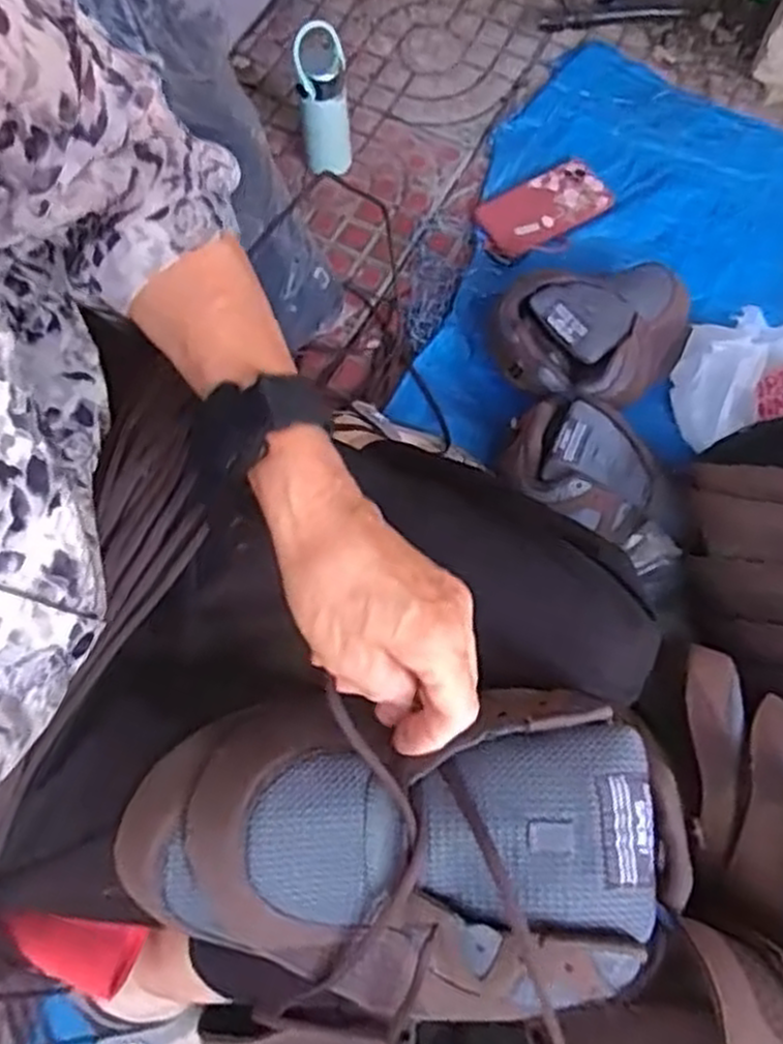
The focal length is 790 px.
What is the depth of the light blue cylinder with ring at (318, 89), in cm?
87.3
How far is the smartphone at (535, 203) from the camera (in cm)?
92.8
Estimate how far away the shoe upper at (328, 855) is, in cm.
33.7
